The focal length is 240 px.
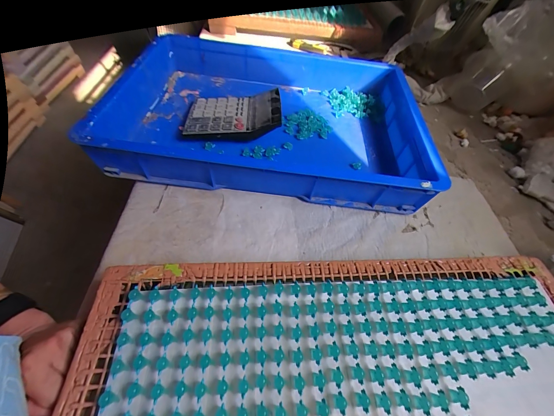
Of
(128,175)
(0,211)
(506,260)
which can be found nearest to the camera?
(506,260)

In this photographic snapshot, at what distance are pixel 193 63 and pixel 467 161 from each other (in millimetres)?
709

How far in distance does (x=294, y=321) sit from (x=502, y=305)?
270 mm

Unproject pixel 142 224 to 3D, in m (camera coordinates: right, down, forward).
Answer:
(-0.223, 0.027, 0.401)

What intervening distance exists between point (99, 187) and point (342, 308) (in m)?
1.408

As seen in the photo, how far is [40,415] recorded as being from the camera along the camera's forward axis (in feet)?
0.749

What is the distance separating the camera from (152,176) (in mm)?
435

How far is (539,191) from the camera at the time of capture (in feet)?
1.639

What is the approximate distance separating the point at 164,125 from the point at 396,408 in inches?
23.73

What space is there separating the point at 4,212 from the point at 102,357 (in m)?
1.268

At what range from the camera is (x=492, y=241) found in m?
0.444

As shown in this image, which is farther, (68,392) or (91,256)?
(91,256)

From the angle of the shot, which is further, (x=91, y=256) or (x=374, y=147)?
(x=91, y=256)

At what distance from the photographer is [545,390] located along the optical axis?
0.270 metres

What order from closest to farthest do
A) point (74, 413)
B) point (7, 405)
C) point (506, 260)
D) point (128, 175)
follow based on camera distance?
1. point (7, 405)
2. point (74, 413)
3. point (506, 260)
4. point (128, 175)

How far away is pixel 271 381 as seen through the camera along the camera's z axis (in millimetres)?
257

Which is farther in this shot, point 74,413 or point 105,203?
point 105,203

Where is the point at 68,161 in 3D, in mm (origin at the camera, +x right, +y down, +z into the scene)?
(-1143, -254, 1324)

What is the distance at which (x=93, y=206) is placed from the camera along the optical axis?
1229mm

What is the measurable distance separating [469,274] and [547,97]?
2.110 ft

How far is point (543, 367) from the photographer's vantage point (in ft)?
0.917

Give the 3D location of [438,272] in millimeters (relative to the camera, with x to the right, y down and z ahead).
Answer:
(224, 89, 335)

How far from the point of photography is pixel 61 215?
1194 millimetres
